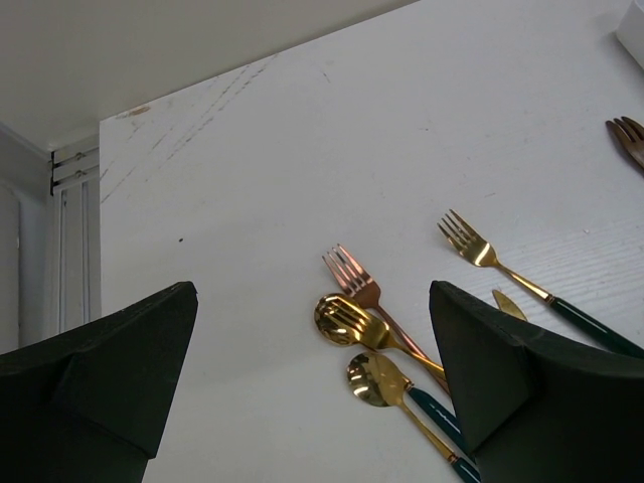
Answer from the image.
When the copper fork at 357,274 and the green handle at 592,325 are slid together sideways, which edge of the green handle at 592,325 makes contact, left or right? left
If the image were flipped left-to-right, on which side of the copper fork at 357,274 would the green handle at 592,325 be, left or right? left
